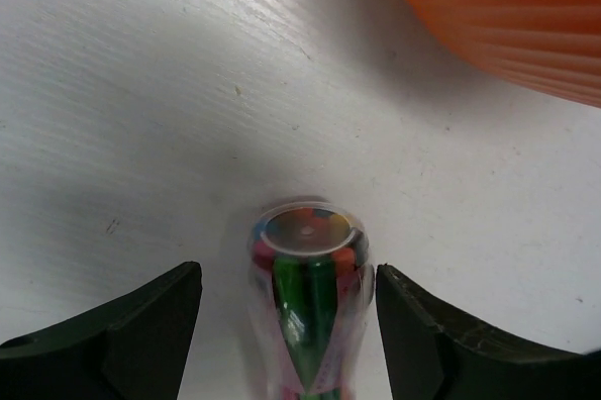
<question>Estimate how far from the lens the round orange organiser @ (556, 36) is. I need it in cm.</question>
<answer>7.5 centimeters.</answer>
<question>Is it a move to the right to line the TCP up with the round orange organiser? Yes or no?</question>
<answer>Yes.</answer>
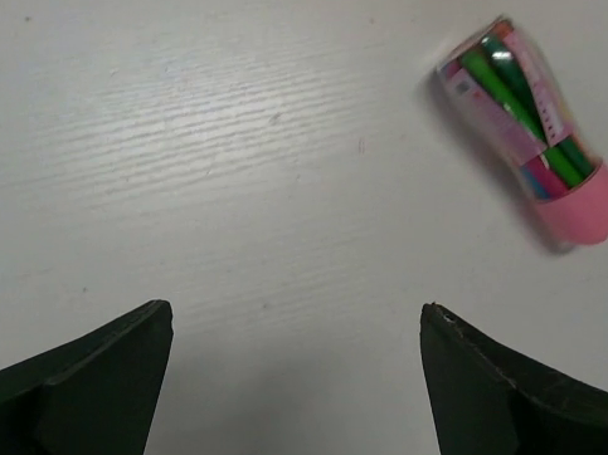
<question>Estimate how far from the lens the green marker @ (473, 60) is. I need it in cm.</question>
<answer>24.0 centimeters.</answer>
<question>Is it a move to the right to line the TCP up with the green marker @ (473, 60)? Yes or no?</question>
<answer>Yes.</answer>
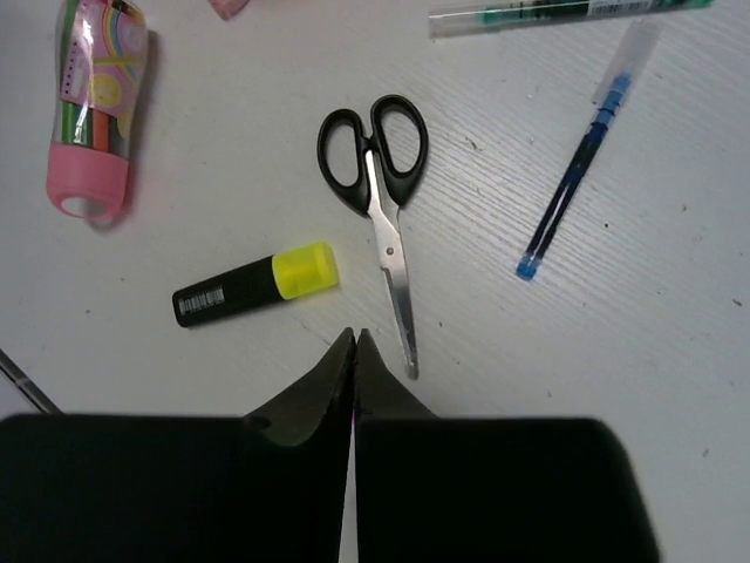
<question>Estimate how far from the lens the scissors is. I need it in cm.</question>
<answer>26.0 centimeters.</answer>
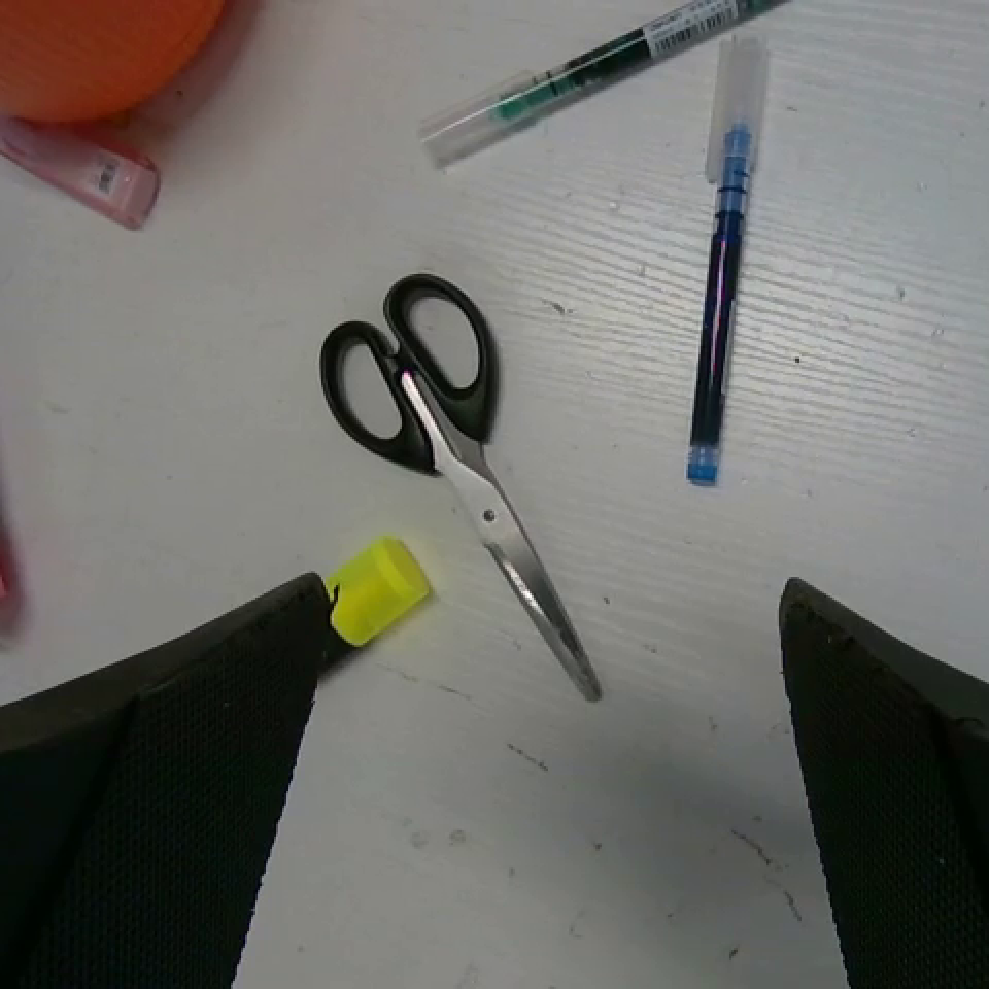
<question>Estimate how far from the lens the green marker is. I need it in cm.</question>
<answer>27.1 centimeters.</answer>
